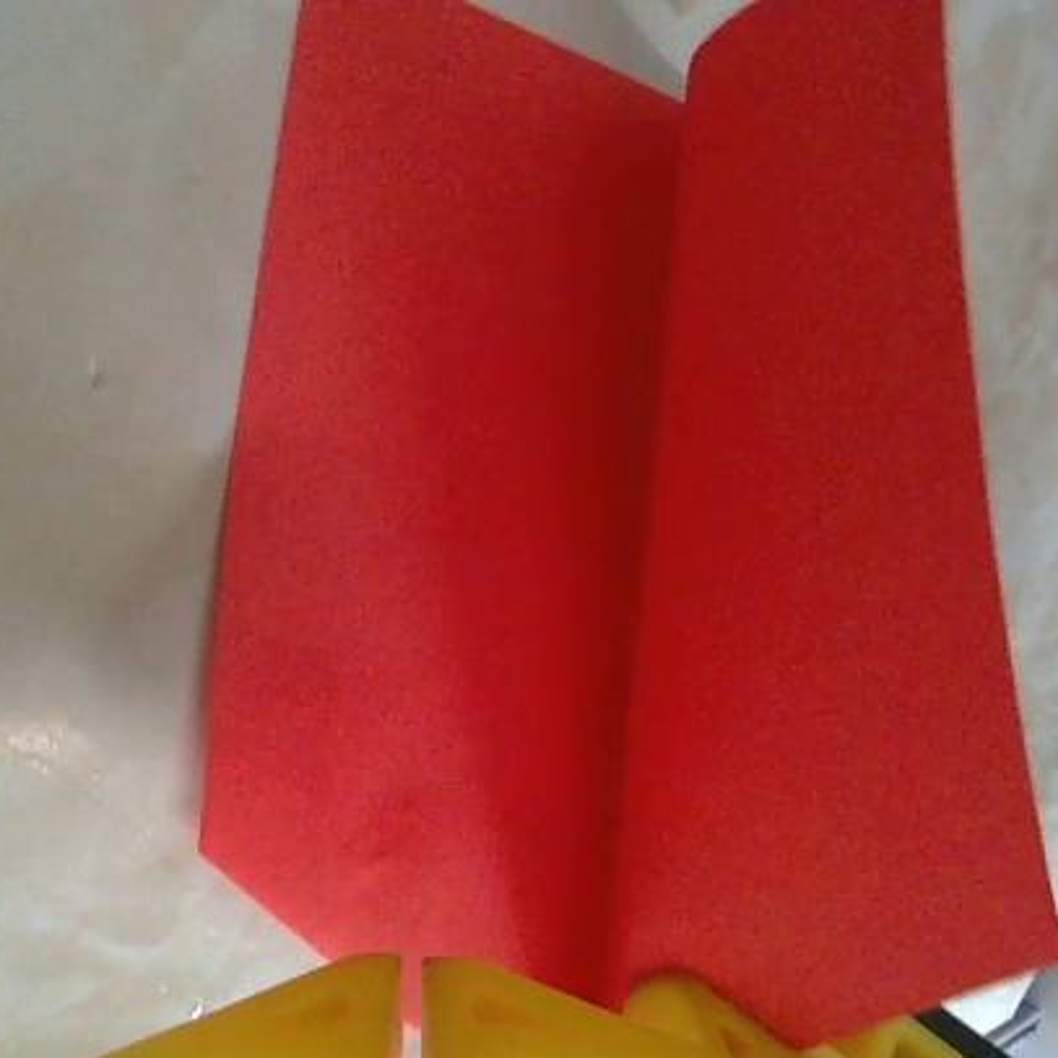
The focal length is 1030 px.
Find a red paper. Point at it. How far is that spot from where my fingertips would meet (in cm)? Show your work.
Where the fingertips would meet: pixel (412, 1006), depth: about 9.4 cm
Red paper: pixel (586, 708), depth: about 16.2 cm
Forward = object depth - fingertip depth = 16.2 - 9.4 = 6.8 cm
Right of the fingertips: about 2.8 cm
Down from the fingertips: about -2.2 cm
Straight-line distance = sqrt(forward^2 + right^2 + down^2) = sqrt(6.8^2 + 2.8^2 + (-2.2)^2) = 7.7 cm
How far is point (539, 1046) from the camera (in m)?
0.073
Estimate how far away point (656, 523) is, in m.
0.150
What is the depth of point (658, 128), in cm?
13.0
